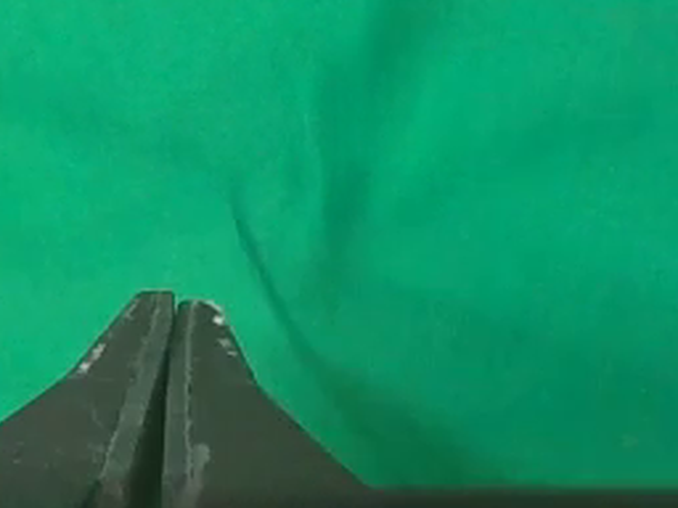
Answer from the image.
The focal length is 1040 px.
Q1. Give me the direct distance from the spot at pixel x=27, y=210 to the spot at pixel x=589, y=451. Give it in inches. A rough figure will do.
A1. 5

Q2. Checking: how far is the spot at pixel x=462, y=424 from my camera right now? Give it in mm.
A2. 198

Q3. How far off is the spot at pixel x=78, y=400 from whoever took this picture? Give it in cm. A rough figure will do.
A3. 10

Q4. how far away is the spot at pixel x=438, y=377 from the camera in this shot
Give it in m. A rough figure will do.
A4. 0.20

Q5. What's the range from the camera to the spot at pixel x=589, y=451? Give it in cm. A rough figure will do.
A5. 19

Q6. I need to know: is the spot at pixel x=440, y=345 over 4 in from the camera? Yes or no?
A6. Yes.

